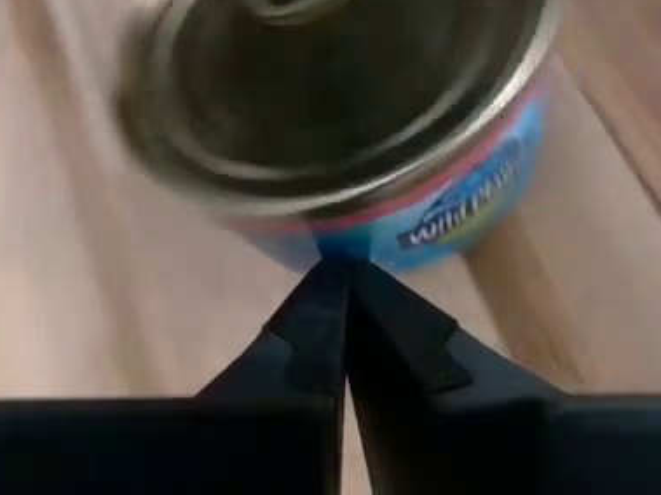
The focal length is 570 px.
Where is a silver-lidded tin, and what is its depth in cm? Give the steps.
Pixel: (328, 100)
Endpoints: (115, 103), (544, 58)
Apparent span = √((544 - 115)² + (103 - 58)²) = 431 px
Physical span ≈ 8.4 cm
Distance from the camera = focal length × physical span / apparent span = 570 × 8.4 / 431 = 11.1 cm
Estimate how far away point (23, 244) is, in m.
0.18
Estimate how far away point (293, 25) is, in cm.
11.4
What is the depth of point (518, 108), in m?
0.10
